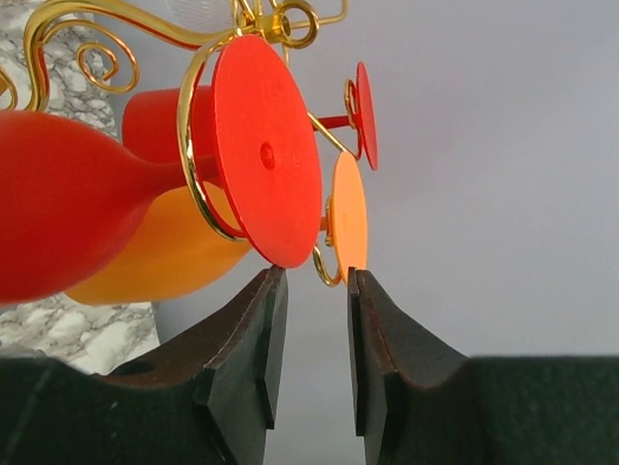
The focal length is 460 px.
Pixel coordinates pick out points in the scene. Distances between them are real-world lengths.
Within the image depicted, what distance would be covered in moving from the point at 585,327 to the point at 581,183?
15.0cm

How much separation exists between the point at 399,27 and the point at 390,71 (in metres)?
0.043

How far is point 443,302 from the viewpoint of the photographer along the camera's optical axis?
1.674ft

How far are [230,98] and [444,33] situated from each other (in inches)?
15.36

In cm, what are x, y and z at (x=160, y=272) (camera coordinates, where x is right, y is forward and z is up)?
(-8.1, 25.8, -2.2)

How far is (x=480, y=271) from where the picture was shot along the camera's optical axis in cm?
48.8

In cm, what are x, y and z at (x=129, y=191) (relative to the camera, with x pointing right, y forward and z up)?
(-5.8, 15.4, 1.4)

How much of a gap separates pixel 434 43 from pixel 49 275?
1.355 ft

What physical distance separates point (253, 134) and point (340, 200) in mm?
103

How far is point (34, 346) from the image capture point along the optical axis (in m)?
0.459

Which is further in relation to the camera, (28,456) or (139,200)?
(139,200)

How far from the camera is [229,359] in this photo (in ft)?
0.254

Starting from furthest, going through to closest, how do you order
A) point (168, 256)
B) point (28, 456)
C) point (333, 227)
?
1. point (168, 256)
2. point (333, 227)
3. point (28, 456)

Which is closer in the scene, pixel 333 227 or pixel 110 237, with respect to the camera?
pixel 110 237

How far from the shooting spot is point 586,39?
1.316 feet

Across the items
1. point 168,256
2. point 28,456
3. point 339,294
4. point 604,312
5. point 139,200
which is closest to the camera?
point 28,456

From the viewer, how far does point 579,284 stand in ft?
1.492

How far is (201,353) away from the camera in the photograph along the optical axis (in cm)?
8.2

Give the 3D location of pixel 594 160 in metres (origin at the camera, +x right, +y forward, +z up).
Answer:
(0.273, 0.422, 0.069)

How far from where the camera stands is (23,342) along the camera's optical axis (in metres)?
0.448

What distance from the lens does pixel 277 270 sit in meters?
0.140

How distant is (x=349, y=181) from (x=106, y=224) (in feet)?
0.430

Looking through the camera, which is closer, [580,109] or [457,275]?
[580,109]
